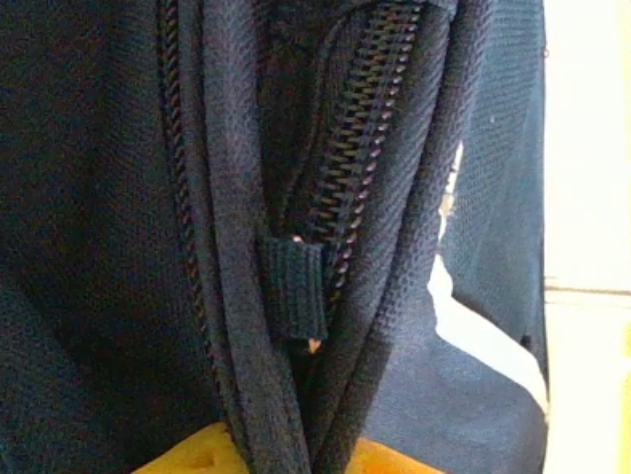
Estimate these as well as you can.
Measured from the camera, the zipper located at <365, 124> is 2.8 inches away.
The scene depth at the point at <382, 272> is 2.8 inches.
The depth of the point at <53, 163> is 3.8 inches.
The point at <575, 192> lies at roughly 26.4 inches from the camera.
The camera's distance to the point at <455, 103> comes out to 2.8 inches.
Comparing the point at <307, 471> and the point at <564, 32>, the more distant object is the point at <564, 32>.
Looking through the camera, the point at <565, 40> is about 19.4 inches away.
